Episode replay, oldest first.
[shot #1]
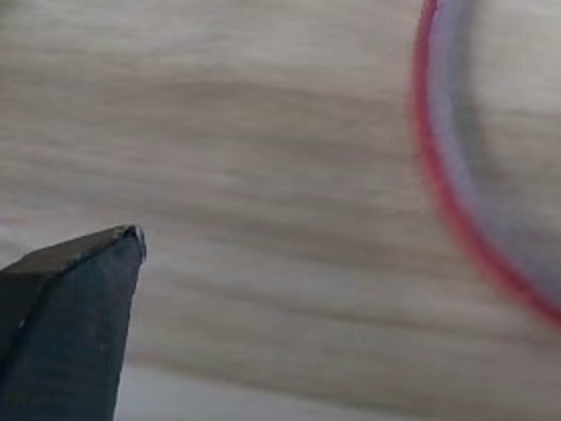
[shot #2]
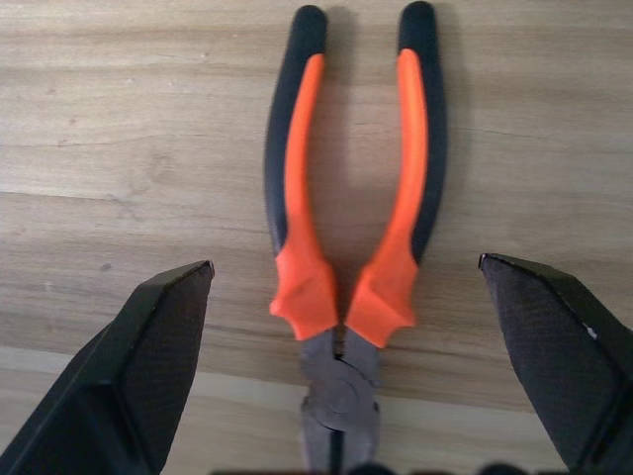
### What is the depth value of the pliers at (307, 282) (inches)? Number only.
4.4

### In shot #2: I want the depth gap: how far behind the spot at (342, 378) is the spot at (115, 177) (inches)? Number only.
1.1

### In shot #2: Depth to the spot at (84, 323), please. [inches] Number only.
5.5

